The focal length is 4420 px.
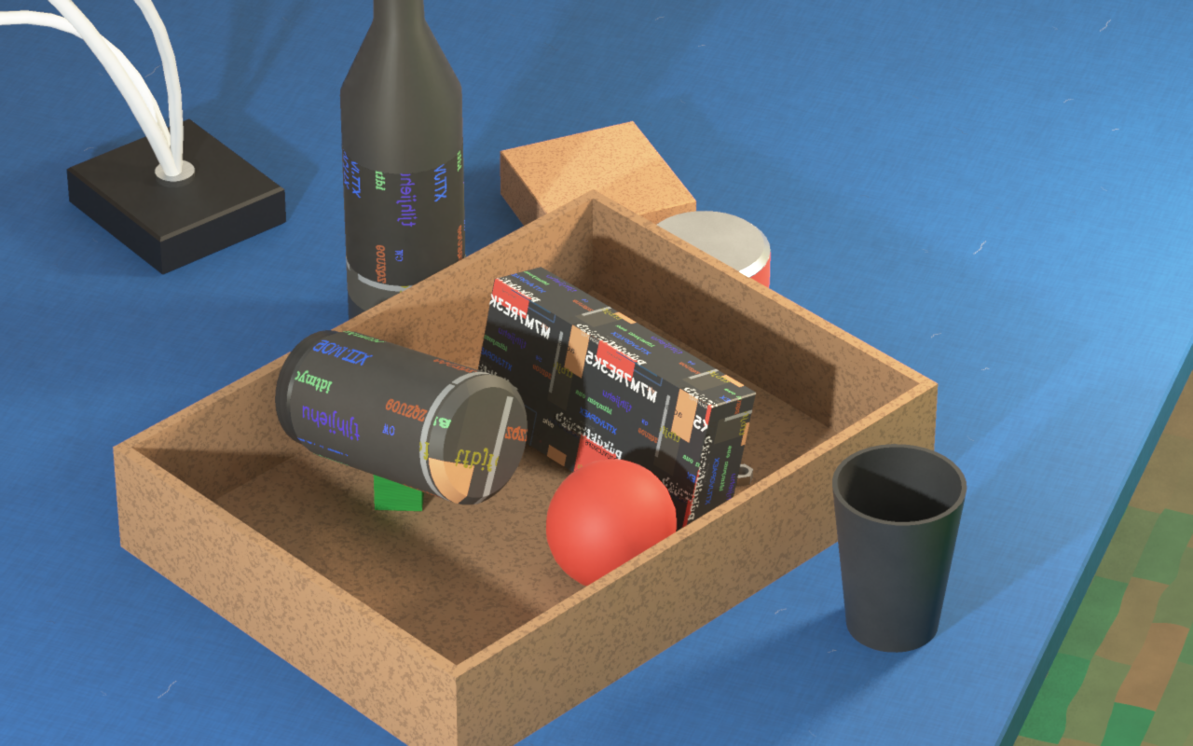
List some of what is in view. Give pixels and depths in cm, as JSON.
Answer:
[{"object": "jar", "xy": [402, 415], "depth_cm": 259.4}, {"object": "cup", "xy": [896, 542], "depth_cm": 253.3}]

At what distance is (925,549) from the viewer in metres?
2.540

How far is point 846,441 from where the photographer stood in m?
2.639

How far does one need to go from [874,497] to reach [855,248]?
0.372 m

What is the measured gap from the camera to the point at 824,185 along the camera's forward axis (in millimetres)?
2998

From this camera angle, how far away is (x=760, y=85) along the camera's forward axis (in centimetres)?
310.2

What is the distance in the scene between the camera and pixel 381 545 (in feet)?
8.763

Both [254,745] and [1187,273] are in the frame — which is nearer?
[254,745]

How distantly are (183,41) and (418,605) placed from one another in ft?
2.204

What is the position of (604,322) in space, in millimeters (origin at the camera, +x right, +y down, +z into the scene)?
(5, -31, 2700)

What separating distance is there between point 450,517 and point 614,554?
14.6cm

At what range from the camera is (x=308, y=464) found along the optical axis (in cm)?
273.6

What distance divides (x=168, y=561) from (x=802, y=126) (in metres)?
0.644

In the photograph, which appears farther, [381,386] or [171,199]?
[171,199]

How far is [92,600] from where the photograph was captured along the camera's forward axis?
2.632 metres

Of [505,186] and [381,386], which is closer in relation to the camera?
[381,386]

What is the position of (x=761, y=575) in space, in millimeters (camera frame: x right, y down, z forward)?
(98, 121, 2634)

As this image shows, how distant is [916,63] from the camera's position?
3.125m
